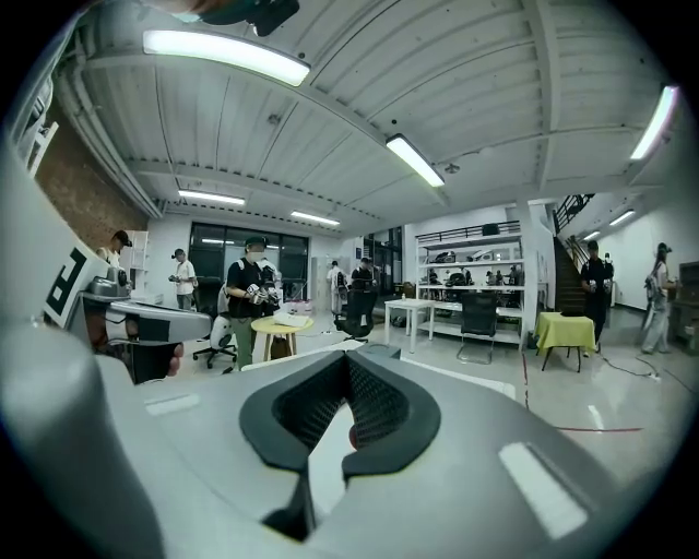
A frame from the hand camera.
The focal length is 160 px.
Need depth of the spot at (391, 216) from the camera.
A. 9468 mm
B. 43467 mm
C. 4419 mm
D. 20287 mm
C. 4419 mm

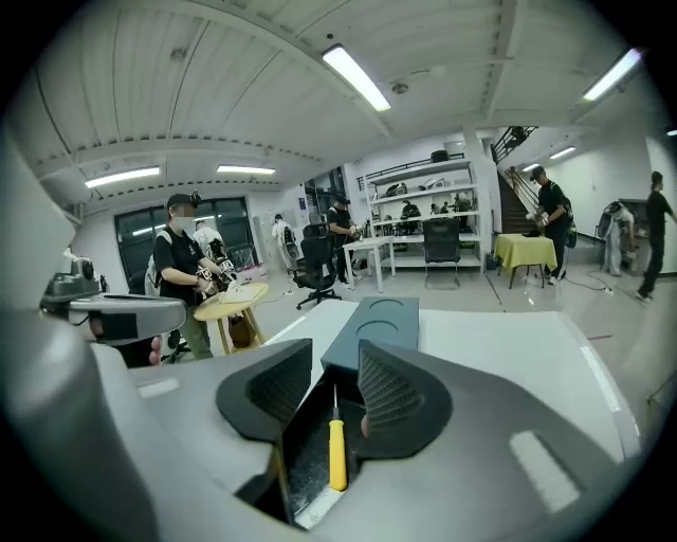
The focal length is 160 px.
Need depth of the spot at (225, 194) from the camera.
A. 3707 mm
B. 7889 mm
A. 3707 mm

